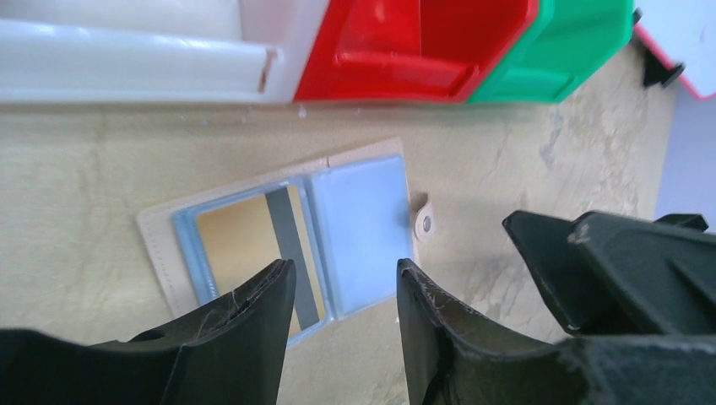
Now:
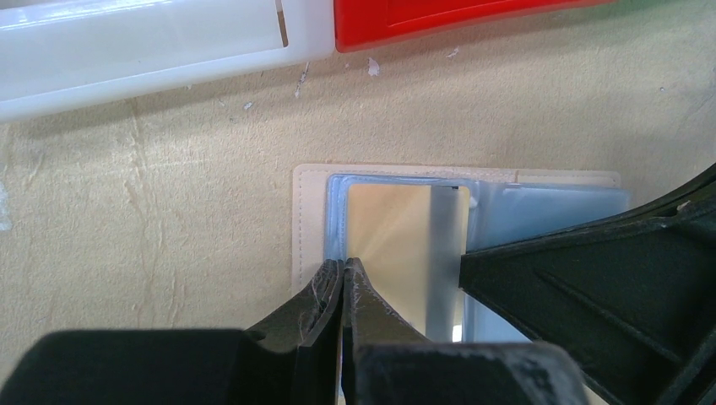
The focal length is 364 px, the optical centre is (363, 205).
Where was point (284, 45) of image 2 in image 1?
[259, 92]
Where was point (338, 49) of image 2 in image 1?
[292, 101]
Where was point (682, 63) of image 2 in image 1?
[484, 145]
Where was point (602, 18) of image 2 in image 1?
[445, 109]
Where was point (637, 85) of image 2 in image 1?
[461, 154]
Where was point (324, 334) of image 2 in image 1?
on the gripper
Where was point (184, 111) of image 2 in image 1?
[148, 117]
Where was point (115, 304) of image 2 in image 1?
[43, 282]
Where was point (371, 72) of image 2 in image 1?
[300, 115]
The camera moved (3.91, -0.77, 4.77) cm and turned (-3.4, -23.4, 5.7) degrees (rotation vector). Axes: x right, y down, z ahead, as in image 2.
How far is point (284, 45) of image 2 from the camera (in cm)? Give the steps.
In image 1: (259, 92)
Lens distortion: small
Corrected for the turn = (259, 92) rotated by (3.4, 23.4, -5.7) degrees = (398, 76)
Shift in x = 398 - 284 = 114 px
Pixels from centre = 398 - 363 = 35 px
Depth = (focal length · move right - pixels from centre · move ahead) / shift = (364 · 3.91 - 35 · 4.77) / 114 = (1423.24 - 166.95) / 114 = 1256.29 / 114 = 11.0 cm
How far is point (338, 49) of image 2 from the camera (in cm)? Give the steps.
In image 1: (292, 101)
Lens distortion: small
Corrected for the turn = (292, 101) rotated by (3.4, 23.4, -5.7) degrees = (431, 77)
Shift in x = 431 - 338 = 93 px
Pixels from centre = 431 - 363 = 68 px
Depth = (focal length · move right - pixels from centre · move ahead) / shift = (364 · 3.91 - 68 · 4.77) / 93 = (1423.24 - 324.36) / 93 = 1098.88 / 93 = 11.8 cm
